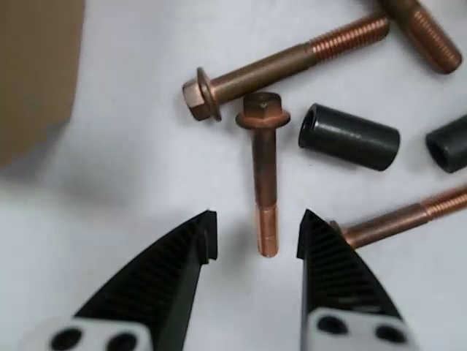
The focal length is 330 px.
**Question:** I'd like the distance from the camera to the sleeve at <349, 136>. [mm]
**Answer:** ~121 mm

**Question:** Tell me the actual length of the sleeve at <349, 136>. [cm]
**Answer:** ~3.7 cm

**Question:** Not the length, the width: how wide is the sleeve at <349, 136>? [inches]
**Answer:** ~0.7 in

